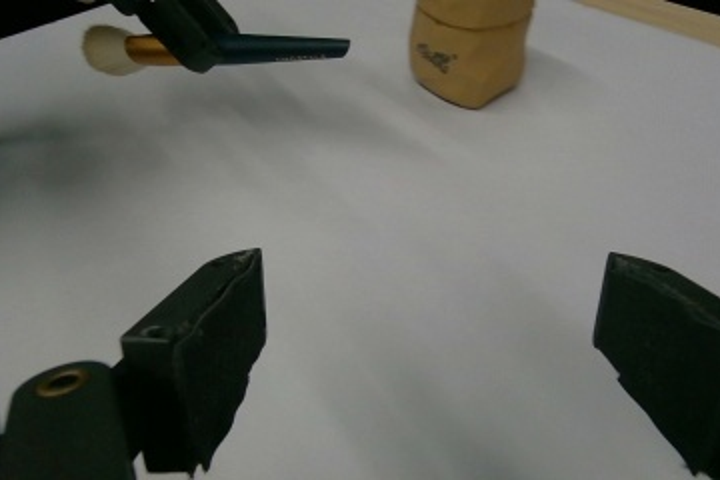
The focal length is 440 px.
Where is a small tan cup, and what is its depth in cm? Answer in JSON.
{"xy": [469, 33], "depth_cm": 26.8}
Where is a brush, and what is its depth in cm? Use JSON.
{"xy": [121, 53], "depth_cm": 26.1}
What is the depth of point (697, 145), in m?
0.266
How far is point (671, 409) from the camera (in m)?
0.077
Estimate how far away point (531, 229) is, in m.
0.238
